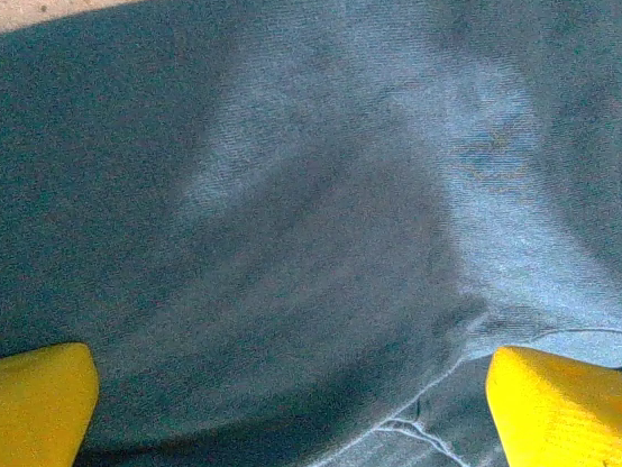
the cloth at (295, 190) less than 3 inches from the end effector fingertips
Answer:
Yes
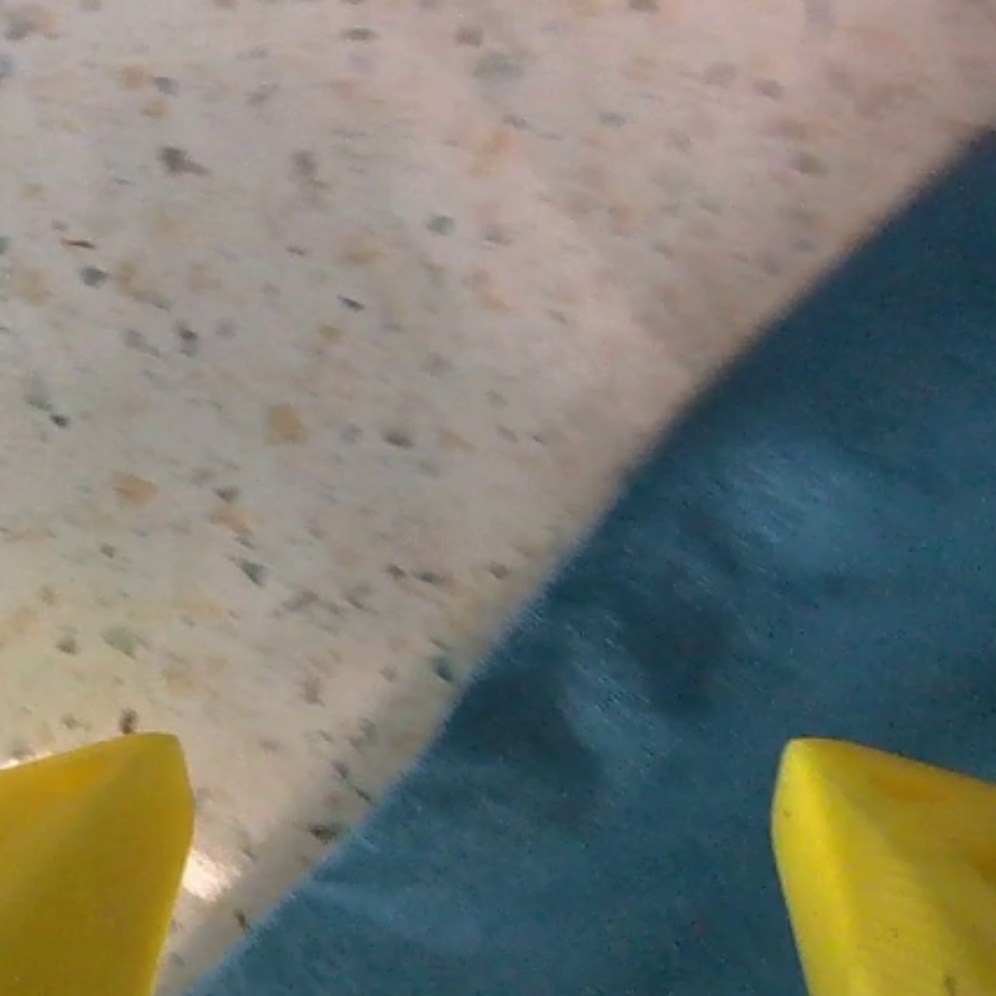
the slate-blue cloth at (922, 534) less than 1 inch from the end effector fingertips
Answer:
No
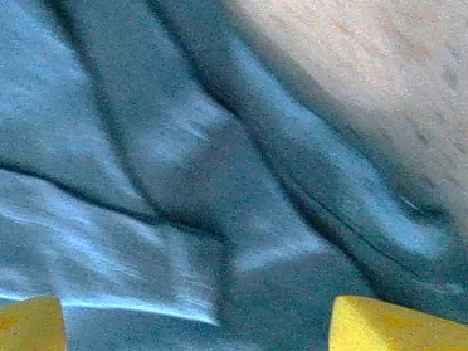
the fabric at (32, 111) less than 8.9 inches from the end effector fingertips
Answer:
Yes
